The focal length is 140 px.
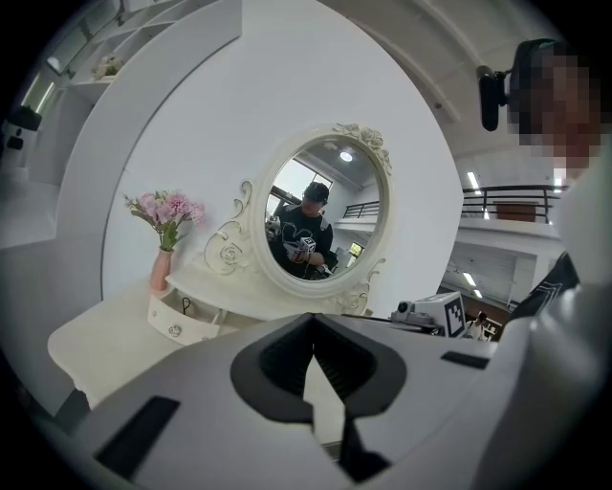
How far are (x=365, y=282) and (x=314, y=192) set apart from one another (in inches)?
16.49

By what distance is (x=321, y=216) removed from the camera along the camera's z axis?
539 mm

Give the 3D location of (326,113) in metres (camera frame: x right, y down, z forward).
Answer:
(0.071, -0.496, 0.430)

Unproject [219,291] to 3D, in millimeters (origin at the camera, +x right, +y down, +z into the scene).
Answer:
(-254, 134, 369)

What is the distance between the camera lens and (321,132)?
1.417ft

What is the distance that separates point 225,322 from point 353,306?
480 mm

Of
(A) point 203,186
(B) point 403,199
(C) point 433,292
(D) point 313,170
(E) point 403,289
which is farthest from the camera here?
(C) point 433,292

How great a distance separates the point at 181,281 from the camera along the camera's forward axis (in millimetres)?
300

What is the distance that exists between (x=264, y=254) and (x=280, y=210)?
0.159 metres

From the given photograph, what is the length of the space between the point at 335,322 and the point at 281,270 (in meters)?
0.404

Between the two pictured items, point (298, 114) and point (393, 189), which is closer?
point (298, 114)

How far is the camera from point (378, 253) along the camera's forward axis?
56.1 cm

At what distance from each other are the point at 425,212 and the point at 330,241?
0.565m

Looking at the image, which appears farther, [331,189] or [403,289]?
[403,289]

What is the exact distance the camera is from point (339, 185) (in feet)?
1.772

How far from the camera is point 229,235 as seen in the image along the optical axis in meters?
0.421

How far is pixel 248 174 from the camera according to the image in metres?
0.426

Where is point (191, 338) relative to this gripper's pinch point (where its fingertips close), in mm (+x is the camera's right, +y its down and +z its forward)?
(-259, 149, 120)

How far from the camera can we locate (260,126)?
16.06 inches

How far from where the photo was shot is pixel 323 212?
54.0 cm

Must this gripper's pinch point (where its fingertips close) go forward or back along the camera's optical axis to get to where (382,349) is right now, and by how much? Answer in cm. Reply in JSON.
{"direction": "back", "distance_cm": 5.8}

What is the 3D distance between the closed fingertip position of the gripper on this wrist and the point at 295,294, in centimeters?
40.6

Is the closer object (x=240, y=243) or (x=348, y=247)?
(x=240, y=243)

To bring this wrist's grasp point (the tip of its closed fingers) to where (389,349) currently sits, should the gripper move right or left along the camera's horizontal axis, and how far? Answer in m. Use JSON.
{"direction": "right", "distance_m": 0.029}

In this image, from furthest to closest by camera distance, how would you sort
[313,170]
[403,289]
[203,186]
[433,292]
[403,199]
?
[433,292] > [403,289] > [403,199] > [313,170] > [203,186]

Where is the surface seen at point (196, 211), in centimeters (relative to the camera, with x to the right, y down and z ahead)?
(-28.1, -8.6, 30.8)

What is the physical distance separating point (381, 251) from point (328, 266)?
0.758 ft
